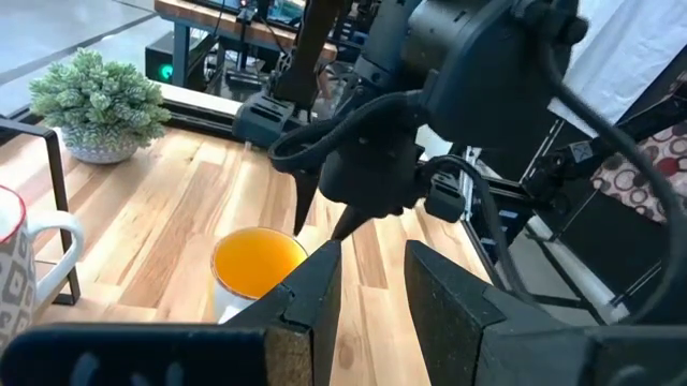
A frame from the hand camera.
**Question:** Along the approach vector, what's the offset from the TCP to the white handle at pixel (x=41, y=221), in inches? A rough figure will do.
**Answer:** About 4 inches.

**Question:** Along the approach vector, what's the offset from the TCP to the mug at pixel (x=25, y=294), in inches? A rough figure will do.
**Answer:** About 4 inches.

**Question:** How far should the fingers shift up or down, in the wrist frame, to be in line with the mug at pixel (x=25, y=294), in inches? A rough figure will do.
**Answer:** 3 inches down.

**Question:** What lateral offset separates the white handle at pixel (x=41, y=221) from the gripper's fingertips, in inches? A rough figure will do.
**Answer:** 8 inches to the left.

